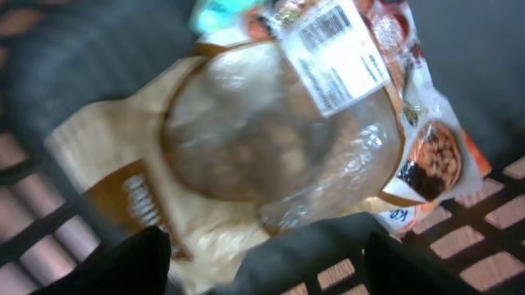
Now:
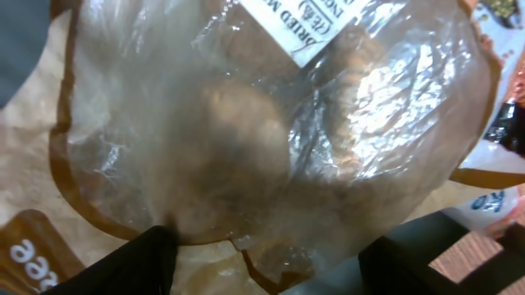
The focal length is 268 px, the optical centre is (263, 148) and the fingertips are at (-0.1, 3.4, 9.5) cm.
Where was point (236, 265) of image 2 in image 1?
[253, 217]
